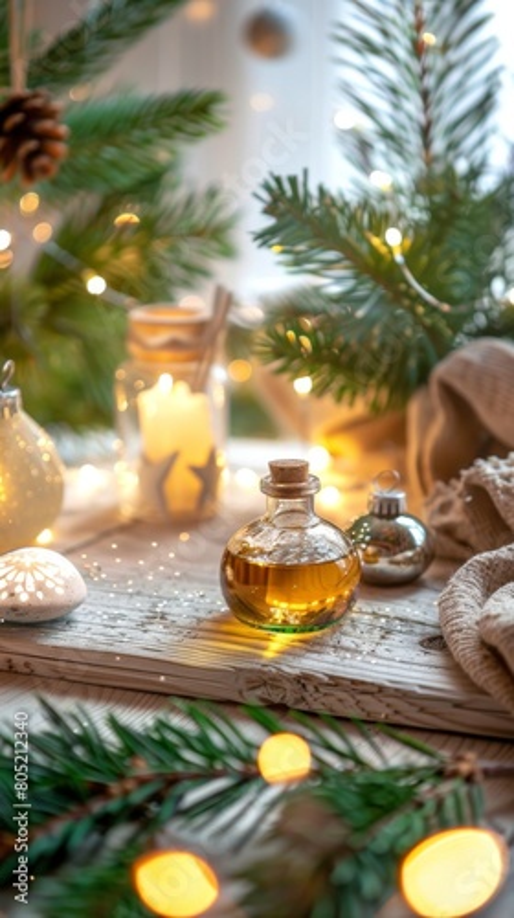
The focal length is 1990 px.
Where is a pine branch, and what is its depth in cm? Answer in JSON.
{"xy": [131, 140], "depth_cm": 126.7}
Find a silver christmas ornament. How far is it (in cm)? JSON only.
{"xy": [390, 537], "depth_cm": 102.8}
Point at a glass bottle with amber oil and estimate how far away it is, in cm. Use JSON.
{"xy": [289, 559], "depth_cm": 95.6}
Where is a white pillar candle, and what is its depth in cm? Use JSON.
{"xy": [177, 437], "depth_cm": 116.2}
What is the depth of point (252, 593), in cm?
95.9
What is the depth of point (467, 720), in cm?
89.9
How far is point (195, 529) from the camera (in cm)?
114.8
